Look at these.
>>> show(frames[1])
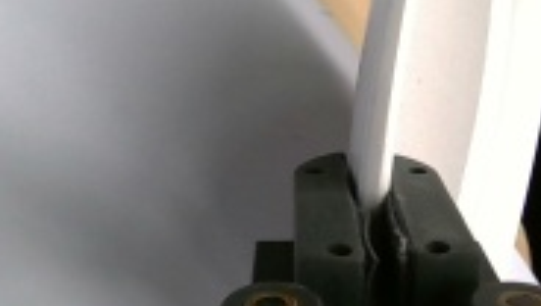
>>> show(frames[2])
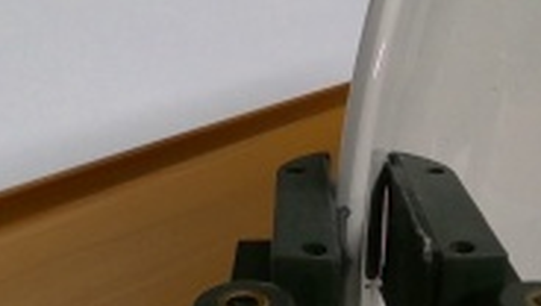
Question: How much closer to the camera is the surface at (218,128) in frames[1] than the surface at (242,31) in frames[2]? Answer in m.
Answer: 0.219 metres

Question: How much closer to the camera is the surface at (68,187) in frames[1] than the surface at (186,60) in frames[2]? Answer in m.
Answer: 0.222 metres

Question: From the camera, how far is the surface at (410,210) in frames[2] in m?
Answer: 0.089 metres

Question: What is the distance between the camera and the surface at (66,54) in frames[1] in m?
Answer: 0.131 metres

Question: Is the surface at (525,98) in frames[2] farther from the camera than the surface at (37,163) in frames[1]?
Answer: yes

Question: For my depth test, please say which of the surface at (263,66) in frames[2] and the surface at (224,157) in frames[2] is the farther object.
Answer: the surface at (263,66) in frames[2]

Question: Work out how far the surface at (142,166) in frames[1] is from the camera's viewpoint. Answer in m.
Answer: 0.141 metres

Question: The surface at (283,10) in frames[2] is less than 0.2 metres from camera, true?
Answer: no

